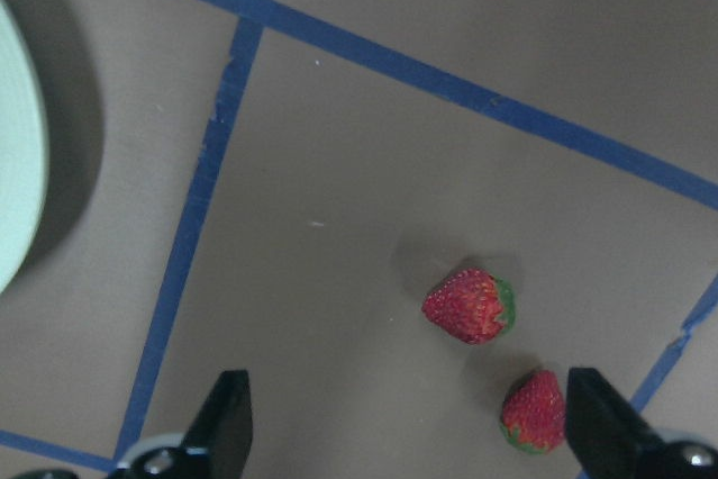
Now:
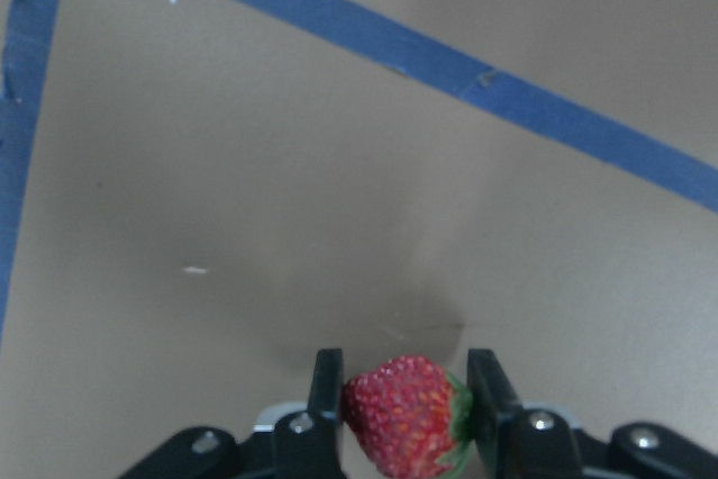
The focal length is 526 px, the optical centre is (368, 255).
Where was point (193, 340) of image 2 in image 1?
[313, 271]
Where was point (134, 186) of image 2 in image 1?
[284, 171]
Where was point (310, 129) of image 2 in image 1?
[392, 134]
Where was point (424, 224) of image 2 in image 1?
[460, 190]
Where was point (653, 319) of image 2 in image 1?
[608, 250]
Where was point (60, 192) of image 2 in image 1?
[239, 177]
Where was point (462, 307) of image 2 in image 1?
[484, 245]
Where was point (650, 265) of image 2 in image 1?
[602, 214]
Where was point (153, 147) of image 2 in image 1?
[298, 147]
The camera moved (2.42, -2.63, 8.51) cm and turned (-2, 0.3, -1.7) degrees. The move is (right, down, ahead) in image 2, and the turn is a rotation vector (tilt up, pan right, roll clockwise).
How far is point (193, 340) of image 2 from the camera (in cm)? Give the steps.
Match in image 1: (313, 271)
Lens distortion: small
Corrected for the turn = (313, 271) rotated by (2, -0.3, 1.7) degrees = (310, 251)
Disparity in x = 310 − 193 = 117 px
Pixels from centre = 310 − 368 = -58 px
Depth = (focal length × move right − pixels from centre × move ahead) / disparity = (526 × 2.42 − (-58) × 8.51) / 117 = (1272.92 − (-493.58)) / 117 = 1766.5 / 117 = 15.1 cm
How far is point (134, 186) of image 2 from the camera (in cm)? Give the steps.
Match in image 1: (284, 171)
Lens distortion: small
Corrected for the turn = (284, 171) rotated by (2, -0.3, 1.7) degrees = (283, 149)
Disparity in x = 283 − 134 = 149 px
Pixels from centre = 283 − 368 = -85 px
Depth = (focal length × move right − pixels from centre × move ahead) / disparity = (526 × 2.42 − (-85) × 8.51) / 149 = (1272.92 − (-723.35)) / 149 = 1996.27 / 149 = 13.4 cm
